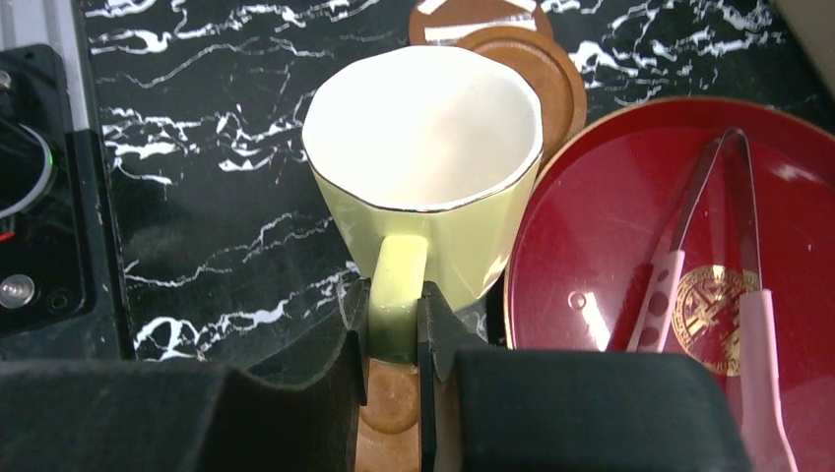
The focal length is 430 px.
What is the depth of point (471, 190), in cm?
14.4
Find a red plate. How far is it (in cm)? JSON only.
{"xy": [601, 213], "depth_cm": 29.2}
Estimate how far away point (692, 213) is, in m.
0.295
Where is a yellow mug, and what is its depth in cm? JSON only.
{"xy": [421, 130], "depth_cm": 15.3}
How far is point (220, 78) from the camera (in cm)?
30.5
